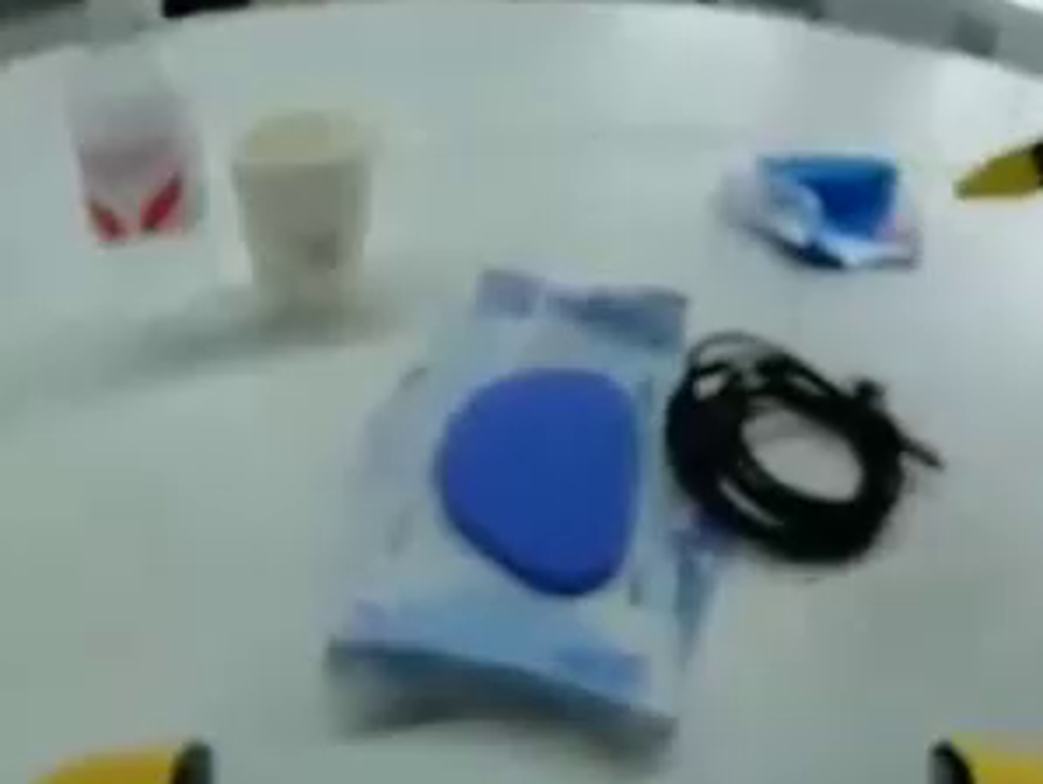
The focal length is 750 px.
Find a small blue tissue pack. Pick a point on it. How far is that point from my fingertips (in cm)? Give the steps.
Where the fingertips would meet: at (547, 738), depth ≈ 12.4 cm
Small blue tissue pack: at (526, 561), depth ≈ 24.3 cm
Forward = object depth − fingertip depth = 24.3 − 12.4 = 11.9 cm
Right of the fingertips ≈ -0.9 cm
Down from the fingertips ≈ -1.4 cm
Straight-line distance = √(forward² + right² + down²) = √(11.9² + (-0.9)² + (-1.4)²) = 12.0 cm
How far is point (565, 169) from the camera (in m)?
0.499
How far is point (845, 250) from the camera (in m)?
0.447
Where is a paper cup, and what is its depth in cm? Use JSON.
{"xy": [302, 166], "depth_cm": 28.7}
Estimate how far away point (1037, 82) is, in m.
1.433
